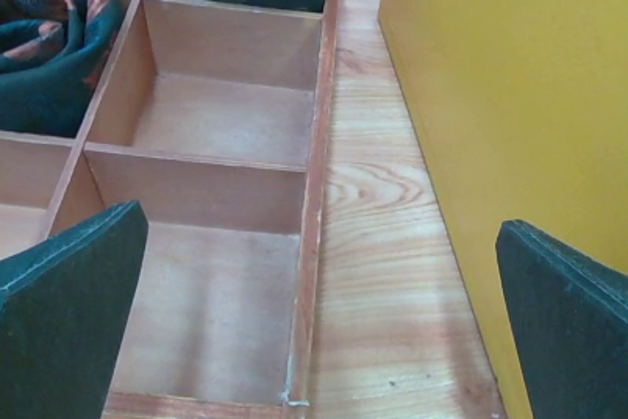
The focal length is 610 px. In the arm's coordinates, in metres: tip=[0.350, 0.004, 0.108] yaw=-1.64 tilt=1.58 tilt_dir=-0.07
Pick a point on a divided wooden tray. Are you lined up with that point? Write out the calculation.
Divided wooden tray: pixel (206, 239)
Spot straight below the gripper: (311, 309)
Gap right in the image: about -0.042 m
Gap up in the image: about 0.050 m
Image right, in the arm's axes = (cos(yaw), sin(yaw)) = (cos(-1.64), sin(-1.64)) = (-0.069, -0.998)
Image up, in the arm's axes = (-sin(yaw), cos(yaw)) = (0.998, -0.069)
Move = gap right * image right + gap up * image up = -0.042 * (-0.069, -0.998) + 0.050 * (0.998, -0.069) = (0.053, 0.038) m
Goal = tip + move = (0.350, 0.004) + (0.053, 0.038) = (0.403, 0.042) m
Length of the move = sqrt(0.053^2 + 0.038^2) = 0.065 m
Lined up (within 0.02 m)? 0.065 >= 0.02, so no
